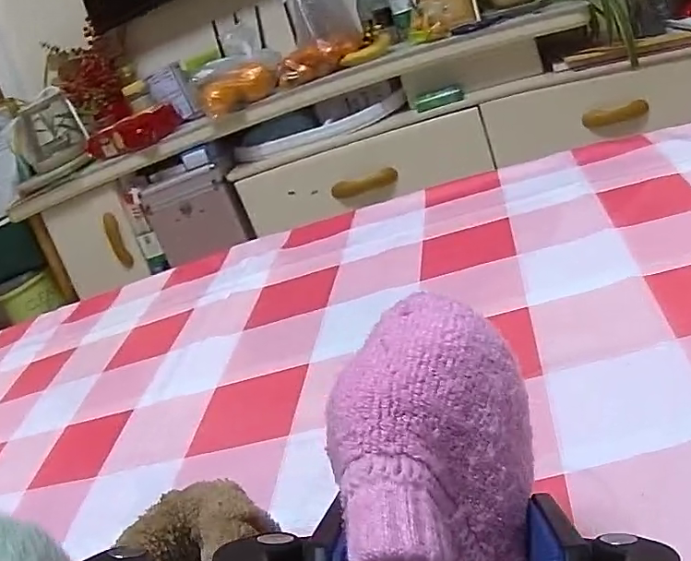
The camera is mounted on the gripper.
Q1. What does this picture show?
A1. It shows a fuzzy pink knitted item at a gripper over a checked tablecloth, with a cluttered cabinet in the background.

Q2. What's the range from the camera to point [660, 505]? I need it in m.
A2. 0.172

Q3. What depth does the camera see the pink sock at [434, 442] at? I need it in m.
A3. 0.105

Q4. Can you tell if point [633, 179] is more than 0.7 m away from the camera?
A4. No

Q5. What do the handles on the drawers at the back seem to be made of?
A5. Wood, or something that looks like it

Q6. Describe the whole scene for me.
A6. A fuzzy pink knitted item, which looks like a rolled-up sock, is at the gripper in front of a table with a red, pink and white checked cloth. Fuzzy brown and pale green items show at the bottom edge. Behind the table is a cream cabinet with bags of orange fruit, a red plant and other household things on top.

Q7. What's the depth of point [71, 76] in this frame? I need it in m.
A7. 1.614

